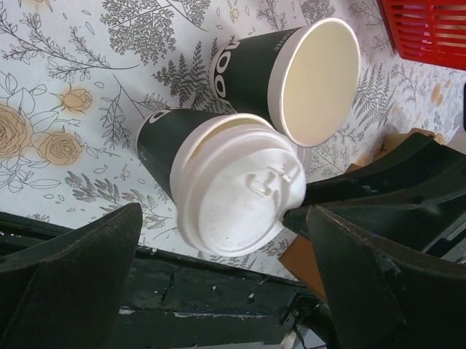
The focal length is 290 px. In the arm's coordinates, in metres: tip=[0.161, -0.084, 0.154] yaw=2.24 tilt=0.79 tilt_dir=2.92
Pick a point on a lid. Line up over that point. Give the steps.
Lid: at (240, 192)
Spot straight below the gripper: (211, 202)
Error right in the image ≈ 0.018 m
Error up in the image ≈ 0.002 m
Image right, in the arm's axes = (cos(yaw), sin(yaw)) = (cos(2.24), sin(2.24)) = (-0.620, 0.784)
Image up, in the arm's axes = (-sin(yaw), cos(yaw)) = (-0.784, -0.620)
Move = error right × image right + error up × image up = 0.018 × (-0.620, 0.784) + 0.002 × (-0.784, -0.620) = (-0.013, 0.013) m
New position = tip + move = (0.161, -0.084) + (-0.013, 0.013) = (0.148, -0.071) m
Length of the move = √((-0.013)² + 0.013²) = 0.018 m
Lined up before moving (within 0.02 m)? 0.018 < 0.02, so yes
